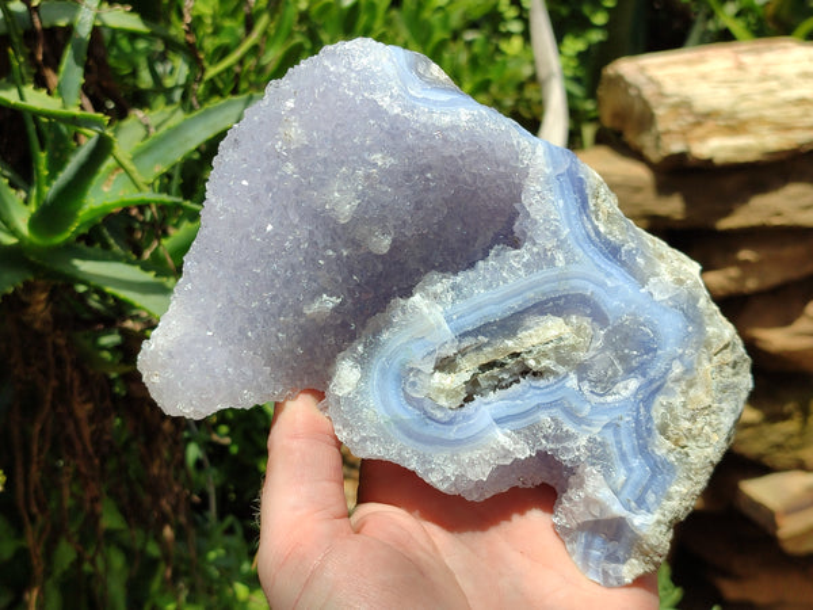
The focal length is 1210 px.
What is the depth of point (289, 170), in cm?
58.7
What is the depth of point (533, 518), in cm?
62.7
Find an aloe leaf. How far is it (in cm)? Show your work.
Location: (171, 147)
Edge pixels: (91, 198), (252, 94)
Apparent size = sqrt((252 - 91)^2 + (198 - 94)^2) = 192 px
Actual size: about 11.0 cm
Depth = focal length * actual size / apparent size = 1210 * 11.0 / 192 = 69.3 cm
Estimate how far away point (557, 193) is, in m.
0.598
